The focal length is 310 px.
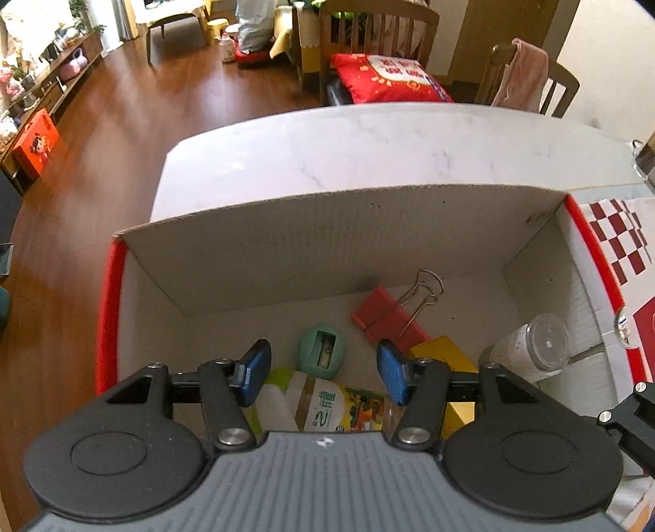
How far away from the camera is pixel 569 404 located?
16.1cm

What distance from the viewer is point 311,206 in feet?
0.477

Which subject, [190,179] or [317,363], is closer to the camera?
[317,363]

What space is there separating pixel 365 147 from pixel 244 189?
0.141 meters

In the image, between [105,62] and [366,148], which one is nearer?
[366,148]

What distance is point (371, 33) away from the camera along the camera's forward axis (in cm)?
122.9

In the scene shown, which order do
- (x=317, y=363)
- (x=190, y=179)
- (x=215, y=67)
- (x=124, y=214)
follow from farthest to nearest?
1. (x=215, y=67)
2. (x=124, y=214)
3. (x=190, y=179)
4. (x=317, y=363)

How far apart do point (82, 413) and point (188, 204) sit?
0.252m

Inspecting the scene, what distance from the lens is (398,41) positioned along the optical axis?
1.226 m

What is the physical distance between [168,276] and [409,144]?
0.964 feet

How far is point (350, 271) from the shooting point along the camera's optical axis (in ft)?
0.667

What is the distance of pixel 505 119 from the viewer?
38.5 cm

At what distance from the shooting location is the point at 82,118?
1639mm

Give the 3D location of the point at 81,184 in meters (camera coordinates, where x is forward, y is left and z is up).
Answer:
(1.286, 1.378, 0.501)

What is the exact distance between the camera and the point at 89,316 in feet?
3.131

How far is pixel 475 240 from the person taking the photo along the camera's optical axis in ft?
0.642

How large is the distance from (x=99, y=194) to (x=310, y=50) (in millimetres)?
1378

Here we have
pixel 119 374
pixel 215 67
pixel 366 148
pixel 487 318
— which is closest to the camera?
pixel 119 374

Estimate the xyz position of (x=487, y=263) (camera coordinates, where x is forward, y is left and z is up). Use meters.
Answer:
(0.230, -0.136, 0.008)

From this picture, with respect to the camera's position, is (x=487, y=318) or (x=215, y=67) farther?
(x=215, y=67)

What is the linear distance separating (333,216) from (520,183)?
29.9 centimetres

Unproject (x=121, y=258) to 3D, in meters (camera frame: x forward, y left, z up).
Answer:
(0.126, 0.098, 0.007)

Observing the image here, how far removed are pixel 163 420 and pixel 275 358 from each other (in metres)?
0.148
